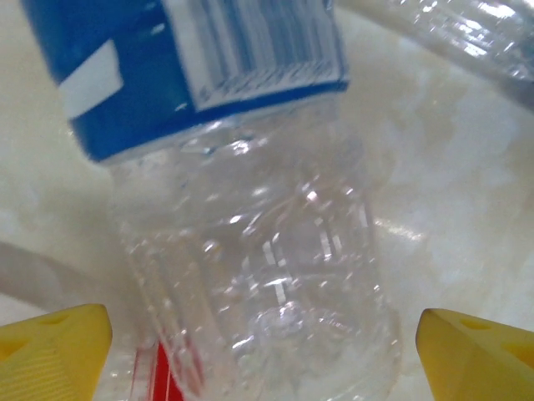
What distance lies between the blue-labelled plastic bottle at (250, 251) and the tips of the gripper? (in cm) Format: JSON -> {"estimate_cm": 3.3}
